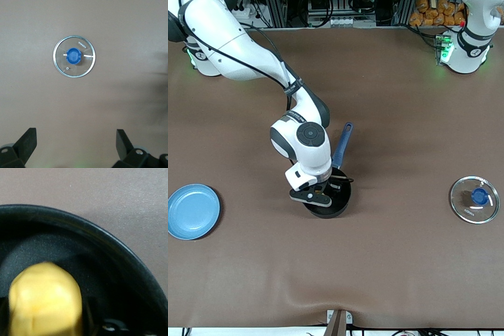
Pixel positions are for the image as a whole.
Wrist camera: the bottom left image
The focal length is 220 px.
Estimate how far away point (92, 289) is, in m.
0.18
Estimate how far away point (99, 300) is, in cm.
17.9
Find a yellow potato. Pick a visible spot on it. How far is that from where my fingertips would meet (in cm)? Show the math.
Where the fingertips would meet: at (46, 306), depth ≈ 16.4 cm
Yellow potato: at (46, 309), depth ≈ 13.8 cm
Forward = object depth - fingertip depth = 13.8 - 16.4 = -2.6 cm
Right of the fingertips ≈ 0.2 cm
Down from the fingertips ≈ -0.8 cm
Straight-line distance = sqrt(forward^2 + right^2 + down^2) = sqrt((-2.6)^2 + 0.2^2 + (-0.8)^2) = 2.7 cm
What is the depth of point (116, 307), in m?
0.17
